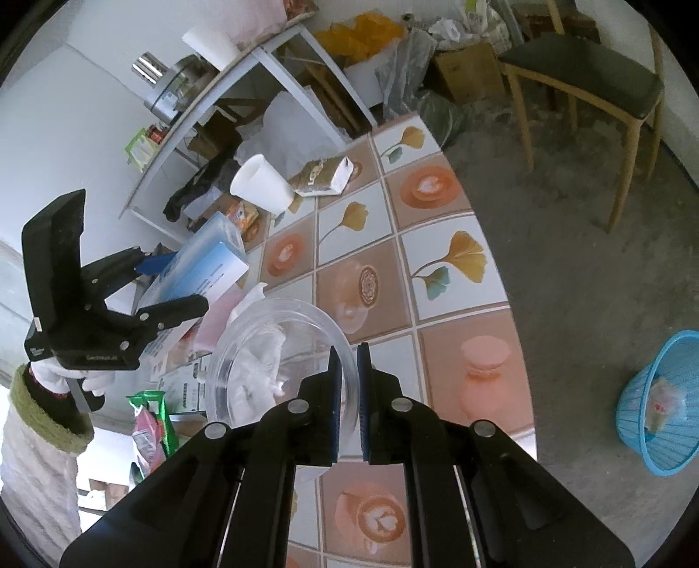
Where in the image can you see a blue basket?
(664, 393)

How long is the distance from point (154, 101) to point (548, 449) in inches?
64.56

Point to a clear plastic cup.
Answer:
(279, 349)

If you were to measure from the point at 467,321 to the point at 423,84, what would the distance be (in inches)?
50.85

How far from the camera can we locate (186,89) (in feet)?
2.058

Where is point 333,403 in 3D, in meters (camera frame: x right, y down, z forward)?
(-0.004, 0.036, 0.080)

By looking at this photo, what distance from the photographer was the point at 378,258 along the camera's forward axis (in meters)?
0.259

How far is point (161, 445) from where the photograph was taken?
0.917ft

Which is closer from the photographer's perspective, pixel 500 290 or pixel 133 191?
pixel 500 290

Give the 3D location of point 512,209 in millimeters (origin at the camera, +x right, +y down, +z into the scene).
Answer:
(506, -239, 681)

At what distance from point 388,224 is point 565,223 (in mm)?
664

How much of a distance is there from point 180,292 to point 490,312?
23.3cm

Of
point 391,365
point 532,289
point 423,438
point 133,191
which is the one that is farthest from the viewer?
point 133,191

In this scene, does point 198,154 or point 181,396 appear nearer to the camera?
point 181,396

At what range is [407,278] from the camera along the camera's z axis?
23.1cm

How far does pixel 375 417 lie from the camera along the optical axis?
7.3 cm

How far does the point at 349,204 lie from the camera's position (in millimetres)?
322

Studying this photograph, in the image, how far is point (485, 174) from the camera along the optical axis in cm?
78.5

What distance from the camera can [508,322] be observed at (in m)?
0.179
